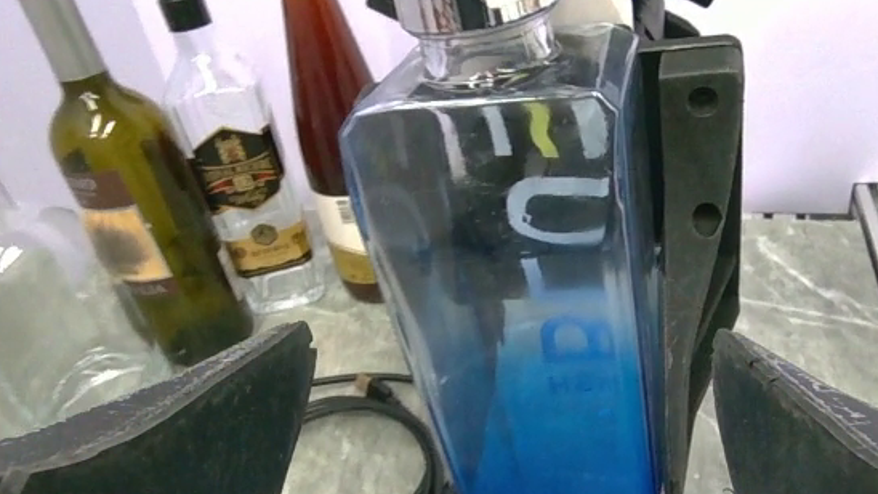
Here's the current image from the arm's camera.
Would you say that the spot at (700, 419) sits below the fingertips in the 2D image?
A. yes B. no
A. yes
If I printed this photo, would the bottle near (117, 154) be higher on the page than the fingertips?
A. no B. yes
B. yes
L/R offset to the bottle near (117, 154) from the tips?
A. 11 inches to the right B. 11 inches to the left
B. 11 inches to the left
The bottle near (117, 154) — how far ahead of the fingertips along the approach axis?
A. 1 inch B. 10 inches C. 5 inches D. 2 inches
B. 10 inches
